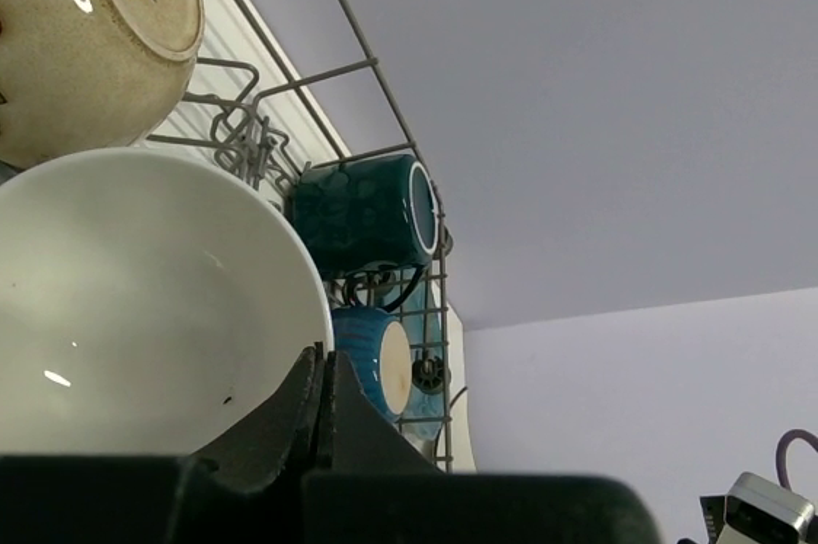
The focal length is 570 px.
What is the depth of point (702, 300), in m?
0.842
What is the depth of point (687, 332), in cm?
83.8
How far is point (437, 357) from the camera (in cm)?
45.5
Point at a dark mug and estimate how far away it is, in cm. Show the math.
Pixel: (363, 216)
Endpoints: (357, 161), (373, 269)
Span in the image = √((373 - 357)² + (269 - 161)²) = 109 px
Actual span ≈ 7.9 cm
Distance from the camera = focal length · actual span / span in the image = 570 · 7.9 / 109 = 41.3 cm
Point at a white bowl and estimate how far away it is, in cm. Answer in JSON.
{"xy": [124, 300], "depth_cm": 17.9}
